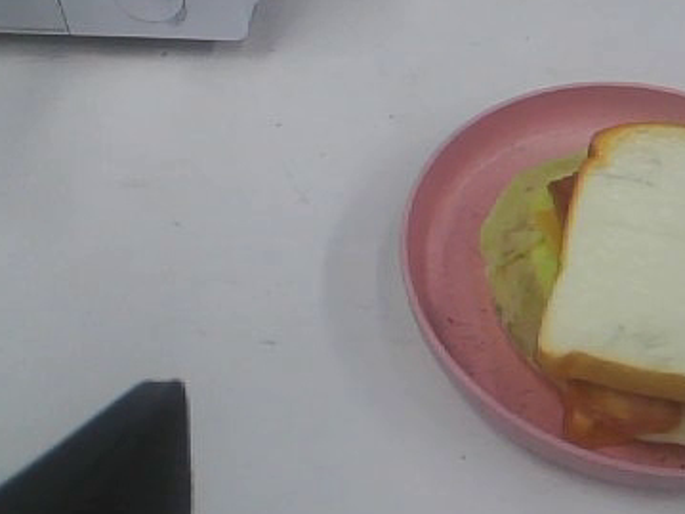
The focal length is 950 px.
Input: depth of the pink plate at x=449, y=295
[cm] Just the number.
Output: 43
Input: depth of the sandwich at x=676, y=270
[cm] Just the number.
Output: 38
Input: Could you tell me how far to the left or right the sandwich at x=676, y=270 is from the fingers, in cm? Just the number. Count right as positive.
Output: 9
